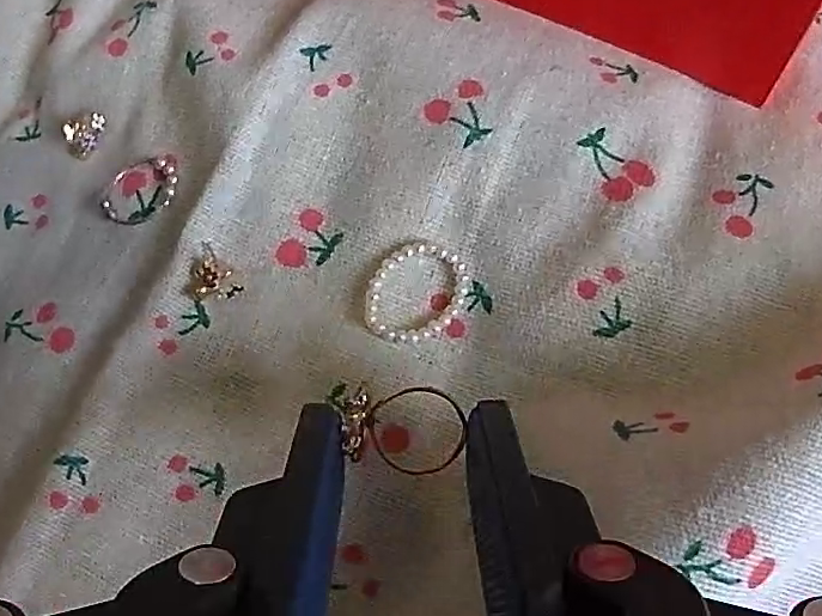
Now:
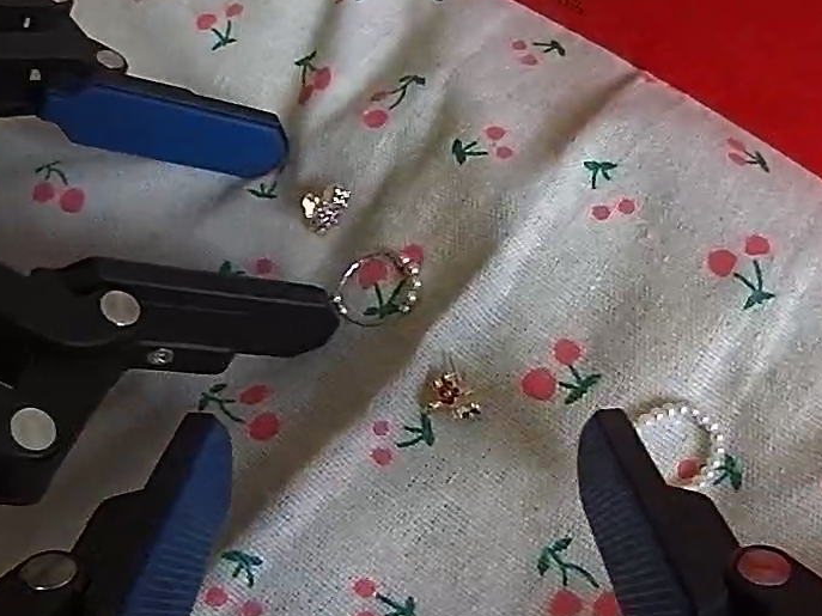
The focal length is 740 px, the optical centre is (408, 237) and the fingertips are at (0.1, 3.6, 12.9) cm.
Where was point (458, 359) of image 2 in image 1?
[216, 246]
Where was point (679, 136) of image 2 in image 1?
[388, 8]
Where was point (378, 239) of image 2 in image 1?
[137, 153]
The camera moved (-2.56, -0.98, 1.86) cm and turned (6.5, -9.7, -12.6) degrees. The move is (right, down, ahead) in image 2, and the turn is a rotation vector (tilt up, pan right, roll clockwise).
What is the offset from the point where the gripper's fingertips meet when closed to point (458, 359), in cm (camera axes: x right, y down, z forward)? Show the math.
Same point in image 1: (216, 246)
Lens distortion: small
With the camera's turn undone = (216, 246) rotated by (-6.5, 9.7, 12.6) degrees = (337, 301)
Parallax in x = 337 - 458 = -121 px
Pixels from centre = 337 - 408 = -71 px
Depth = (focal length * move right - pixels from centre * move ahead) / parallax = (740 * (-2.56) - (-71) * 1.86) / (-121) = (-1894.4 - (-132.06)) / (-121) = -1762.34 / (-121) = 14.6 cm
Right of the camera = (x - centre x) * depth / focal length = (458 - 408) * 14.6 / 740 = 1.0 cm
Down from the camera = (y - centre y) * depth / focal length = (359 - 237) * 14.6 / 740 = 2.4 cm
Offset = (right, down, depth) - fingertips = (1.0, 2.4, 14.6) - (0.1, 3.6, 12.9) = (0.9, -1.2, 1.7) cm
Would closing now pinch that exact spot? no
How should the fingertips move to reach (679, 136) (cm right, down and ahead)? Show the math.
Same point in image 1: (388, 8)
Lens distortion: too large to triangulate
Depth by eye: about 15.7 cm
Right of the camera: about 6.1 cm
Down from the camera: about -2.3 cm
Offset = (right, down, depth) - fingertips = (6.1, -2.3, 15.7) - (0.1, 3.6, 12.9) = (6.0, -5.9, 2.8) cm
Would closing now pinch that exact spot? no
